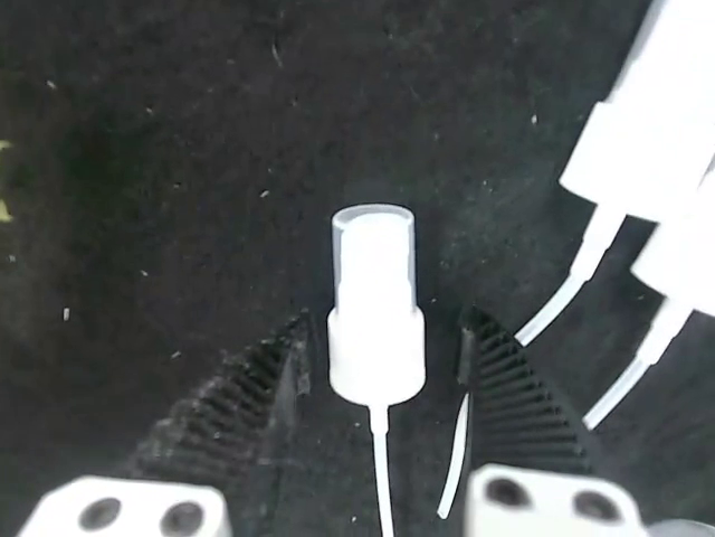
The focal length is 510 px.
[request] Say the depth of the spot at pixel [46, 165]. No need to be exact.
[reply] Approx. 5 inches.
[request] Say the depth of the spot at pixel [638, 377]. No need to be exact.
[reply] Approx. 5 inches.
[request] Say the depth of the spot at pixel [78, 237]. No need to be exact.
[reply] Approx. 5 inches.
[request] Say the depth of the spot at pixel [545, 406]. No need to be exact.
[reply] Approx. 4 inches.
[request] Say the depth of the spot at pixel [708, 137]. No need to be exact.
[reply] Approx. 4 inches.
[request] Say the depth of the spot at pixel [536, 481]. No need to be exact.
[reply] Approx. 3 inches.
